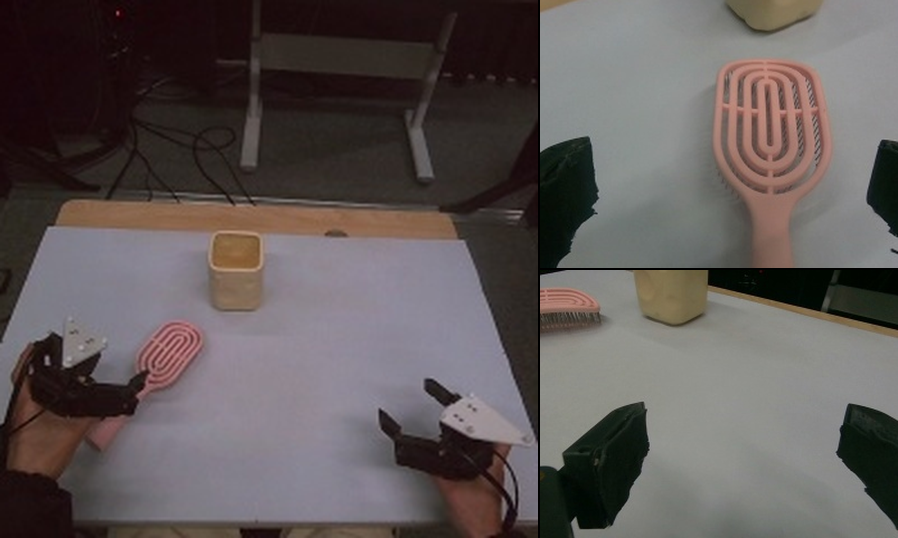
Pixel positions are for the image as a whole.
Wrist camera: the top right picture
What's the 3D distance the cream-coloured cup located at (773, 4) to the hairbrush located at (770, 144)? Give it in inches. 5.5 in or so.
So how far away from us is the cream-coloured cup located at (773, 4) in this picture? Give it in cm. It's 24.7 cm away.
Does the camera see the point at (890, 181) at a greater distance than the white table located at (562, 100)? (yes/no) no
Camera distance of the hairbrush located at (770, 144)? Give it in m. Close to 0.179 m.
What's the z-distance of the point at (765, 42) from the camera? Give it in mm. Estimated at 271 mm.
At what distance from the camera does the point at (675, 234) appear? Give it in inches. It's roughly 7.0 in from the lens.
